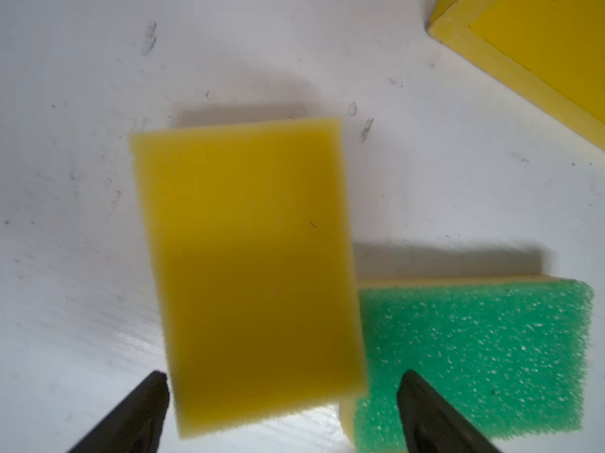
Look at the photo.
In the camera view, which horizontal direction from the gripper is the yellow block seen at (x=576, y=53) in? right
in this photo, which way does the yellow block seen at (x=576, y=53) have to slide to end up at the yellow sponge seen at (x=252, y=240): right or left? left
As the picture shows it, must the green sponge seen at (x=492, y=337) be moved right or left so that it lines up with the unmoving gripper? left
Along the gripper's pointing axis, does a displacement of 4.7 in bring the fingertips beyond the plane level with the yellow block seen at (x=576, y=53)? Yes
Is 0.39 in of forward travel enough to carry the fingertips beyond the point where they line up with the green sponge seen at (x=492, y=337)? No
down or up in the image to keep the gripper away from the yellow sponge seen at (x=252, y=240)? down
